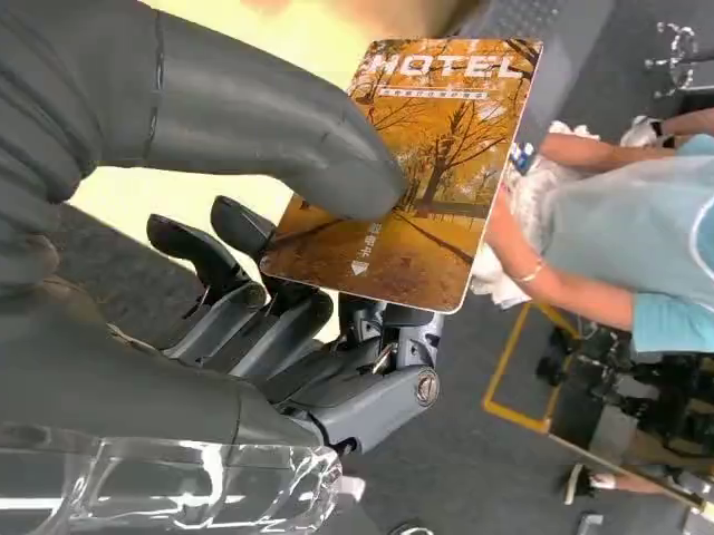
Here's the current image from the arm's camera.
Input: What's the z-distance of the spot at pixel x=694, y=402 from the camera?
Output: 1.74 m
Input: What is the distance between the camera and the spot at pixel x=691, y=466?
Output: 1.80 m
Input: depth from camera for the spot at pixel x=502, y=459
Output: 2.20 m
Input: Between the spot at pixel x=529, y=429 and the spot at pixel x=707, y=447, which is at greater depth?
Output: the spot at pixel x=529, y=429
